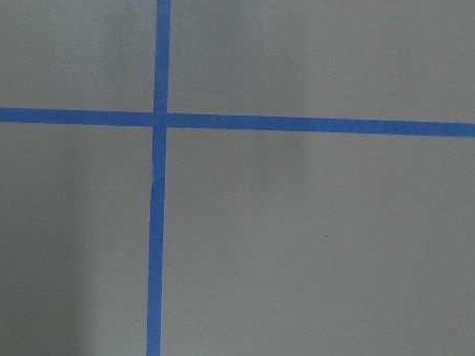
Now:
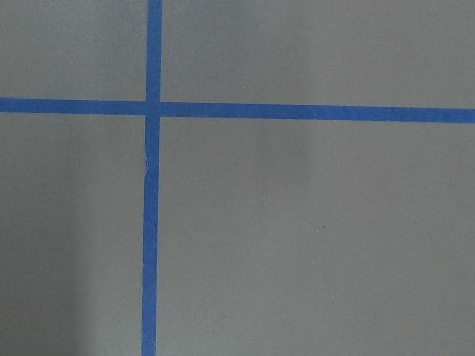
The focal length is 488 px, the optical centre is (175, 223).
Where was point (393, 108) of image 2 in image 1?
[392, 122]
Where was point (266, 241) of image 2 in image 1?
[269, 249]
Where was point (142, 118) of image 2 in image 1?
[149, 128]
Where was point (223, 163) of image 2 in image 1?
[228, 174]
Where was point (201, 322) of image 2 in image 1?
[205, 329]
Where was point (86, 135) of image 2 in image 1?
[94, 145]
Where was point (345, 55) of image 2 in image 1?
[346, 70]
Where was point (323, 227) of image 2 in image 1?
[324, 236]
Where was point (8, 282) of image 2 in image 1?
[17, 288]
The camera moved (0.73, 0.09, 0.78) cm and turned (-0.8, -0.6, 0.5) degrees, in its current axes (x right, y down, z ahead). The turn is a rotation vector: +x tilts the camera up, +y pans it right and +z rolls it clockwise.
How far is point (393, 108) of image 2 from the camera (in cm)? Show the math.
In image 1: (392, 122)
Lens distortion: small
Without the rotation = (392, 122) rotated by (0.8, 0.6, -0.5) degrees = (398, 112)
Parallax in x = 398 - 393 = 5 px, too small to triangulate
Estimated depth ~ 34.6 cm
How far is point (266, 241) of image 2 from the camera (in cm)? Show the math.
In image 1: (269, 249)
Lens distortion: small
Without the rotation = (269, 249) rotated by (0.8, 0.6, -0.5) degrees = (274, 241)
Parallax in x = 274 - 266 = 8 px, too small to triangulate
Estimated depth ~ 34.6 cm
